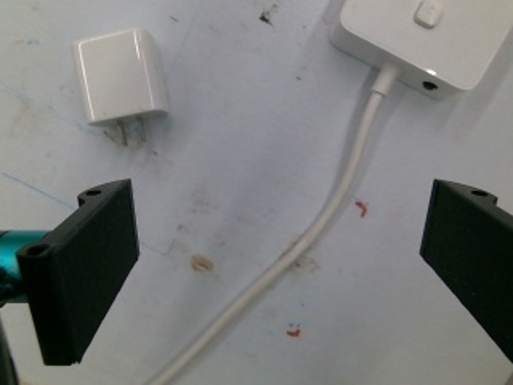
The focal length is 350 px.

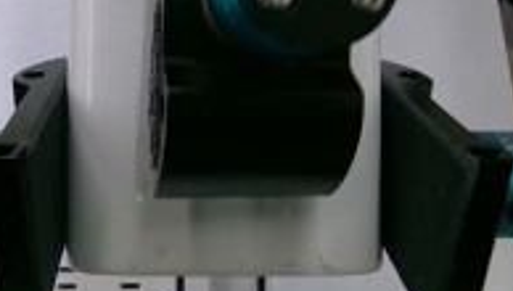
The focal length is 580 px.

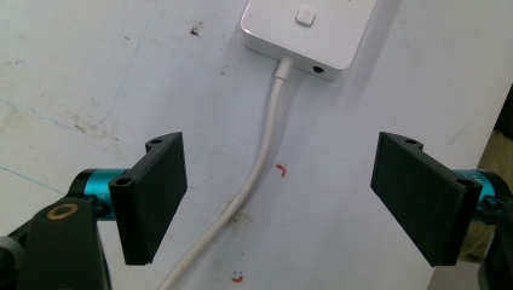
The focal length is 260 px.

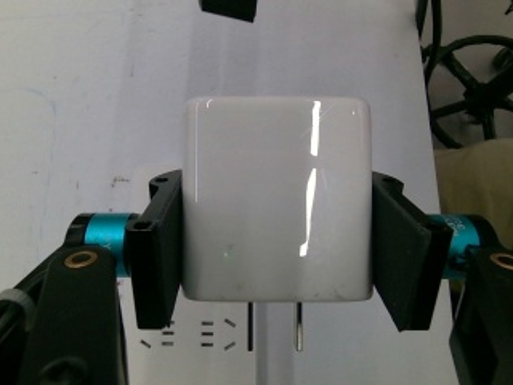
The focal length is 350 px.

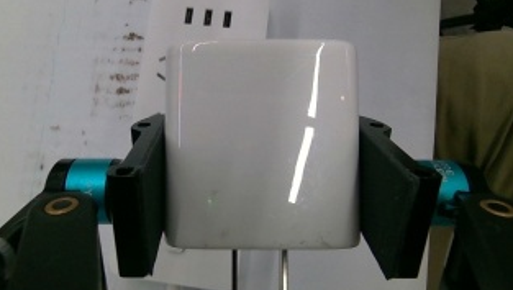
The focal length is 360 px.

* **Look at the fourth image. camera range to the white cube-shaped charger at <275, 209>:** 7.5 cm
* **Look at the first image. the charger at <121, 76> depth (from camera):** 19.9 cm
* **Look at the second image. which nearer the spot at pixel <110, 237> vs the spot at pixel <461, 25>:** The spot at pixel <110, 237>
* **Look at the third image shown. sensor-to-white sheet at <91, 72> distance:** 22.2 cm
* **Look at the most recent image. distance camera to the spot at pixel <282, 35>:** 28.1 cm
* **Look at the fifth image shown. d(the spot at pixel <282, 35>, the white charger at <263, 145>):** 22.5 cm
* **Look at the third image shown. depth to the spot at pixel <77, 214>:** 6.4 cm
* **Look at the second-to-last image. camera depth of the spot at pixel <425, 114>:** 27.2 cm
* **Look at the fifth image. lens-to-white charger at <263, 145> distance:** 7.4 cm
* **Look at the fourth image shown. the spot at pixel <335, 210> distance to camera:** 7.5 cm
